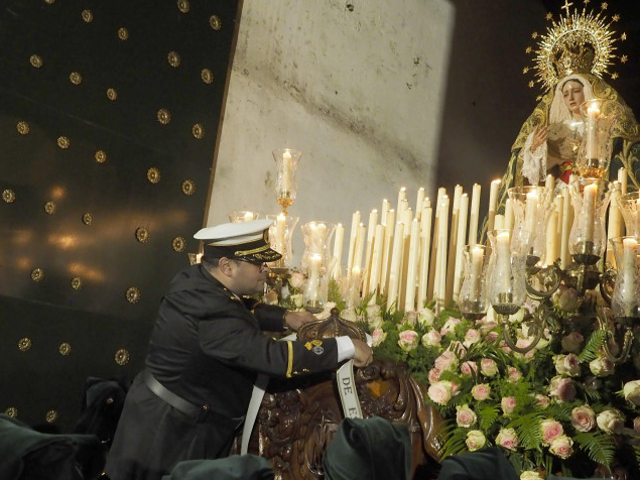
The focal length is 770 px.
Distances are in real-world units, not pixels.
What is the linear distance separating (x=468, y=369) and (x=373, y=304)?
872 mm

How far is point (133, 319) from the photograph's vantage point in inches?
181

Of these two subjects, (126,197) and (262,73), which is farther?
(262,73)

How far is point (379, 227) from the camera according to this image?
13.9ft

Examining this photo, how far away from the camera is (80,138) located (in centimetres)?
438

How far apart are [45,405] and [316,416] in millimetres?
2042

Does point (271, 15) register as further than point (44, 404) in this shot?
Yes

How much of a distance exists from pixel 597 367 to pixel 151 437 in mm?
1653

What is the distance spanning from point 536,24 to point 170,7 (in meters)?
5.42

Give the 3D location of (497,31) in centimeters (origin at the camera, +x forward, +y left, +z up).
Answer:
(823, -189, 221)

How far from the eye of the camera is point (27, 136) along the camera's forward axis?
4.13 meters

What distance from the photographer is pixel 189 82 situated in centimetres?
498

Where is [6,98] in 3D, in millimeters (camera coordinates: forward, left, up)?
(4048, 1649, 745)

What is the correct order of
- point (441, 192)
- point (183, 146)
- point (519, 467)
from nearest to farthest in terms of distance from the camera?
point (519, 467), point (441, 192), point (183, 146)

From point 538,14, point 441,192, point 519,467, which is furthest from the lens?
point 538,14

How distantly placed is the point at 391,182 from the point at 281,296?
2986 millimetres

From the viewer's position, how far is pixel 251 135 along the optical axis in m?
5.42

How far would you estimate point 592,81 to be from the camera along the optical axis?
5018 millimetres

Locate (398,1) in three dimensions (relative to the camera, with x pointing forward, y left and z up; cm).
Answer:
(681, -69, 210)

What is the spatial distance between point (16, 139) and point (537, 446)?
305 centimetres

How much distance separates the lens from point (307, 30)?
19.4 feet

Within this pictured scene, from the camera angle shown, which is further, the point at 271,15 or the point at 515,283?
the point at 271,15

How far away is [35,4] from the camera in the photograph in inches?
166
